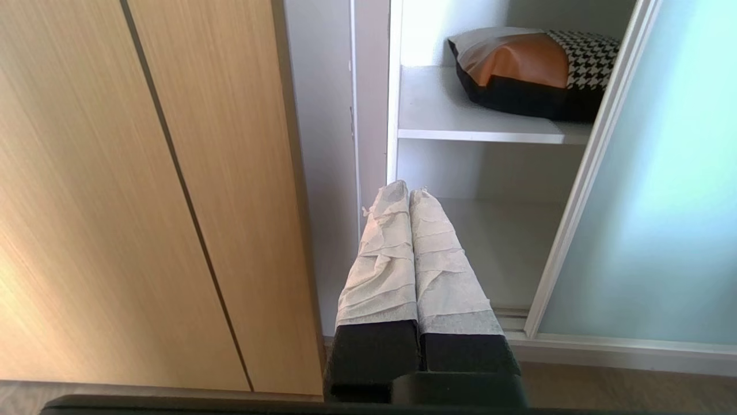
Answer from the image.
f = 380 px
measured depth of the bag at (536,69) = 670 mm.
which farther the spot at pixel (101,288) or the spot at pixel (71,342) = The spot at pixel (71,342).
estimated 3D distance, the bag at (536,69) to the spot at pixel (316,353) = 655 mm.
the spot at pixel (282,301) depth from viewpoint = 594 mm.
